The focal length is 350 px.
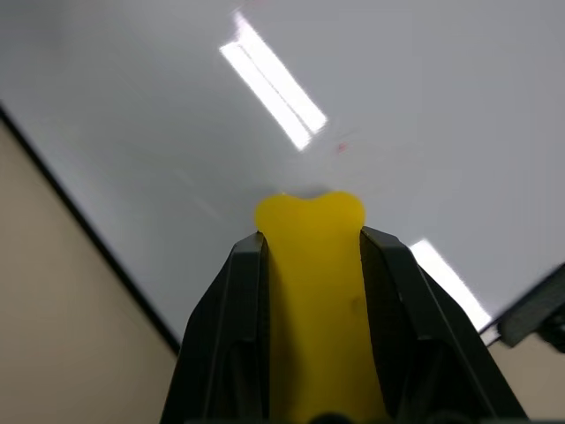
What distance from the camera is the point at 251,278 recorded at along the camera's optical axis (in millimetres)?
72

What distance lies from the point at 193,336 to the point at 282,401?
3.3 cm

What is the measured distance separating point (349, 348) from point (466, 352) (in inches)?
1.22

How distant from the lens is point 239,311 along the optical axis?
6.6 cm

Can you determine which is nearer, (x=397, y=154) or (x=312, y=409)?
(x=312, y=409)

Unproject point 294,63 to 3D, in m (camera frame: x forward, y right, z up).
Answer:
(0.135, 0.006, 0.058)

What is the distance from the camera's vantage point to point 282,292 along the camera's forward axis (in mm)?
89

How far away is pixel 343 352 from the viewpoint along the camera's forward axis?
8.4 centimetres

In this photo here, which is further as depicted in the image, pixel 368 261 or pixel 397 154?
pixel 397 154

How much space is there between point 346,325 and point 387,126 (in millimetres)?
80

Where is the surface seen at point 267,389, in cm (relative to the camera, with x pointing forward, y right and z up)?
(7.0, -0.2, -3.6)

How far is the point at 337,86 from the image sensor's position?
13.4cm

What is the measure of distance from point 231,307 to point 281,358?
0.088ft

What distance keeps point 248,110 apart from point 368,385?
0.331ft

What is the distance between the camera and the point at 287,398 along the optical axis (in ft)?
0.27

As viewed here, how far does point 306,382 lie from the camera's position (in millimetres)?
83

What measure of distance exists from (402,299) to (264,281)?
0.099 ft

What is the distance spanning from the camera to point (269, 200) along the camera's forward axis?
10.3cm

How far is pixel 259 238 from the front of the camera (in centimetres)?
9.2

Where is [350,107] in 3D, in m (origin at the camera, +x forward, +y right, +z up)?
(0.133, 0.028, 0.040)

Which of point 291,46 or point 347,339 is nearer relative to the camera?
point 347,339
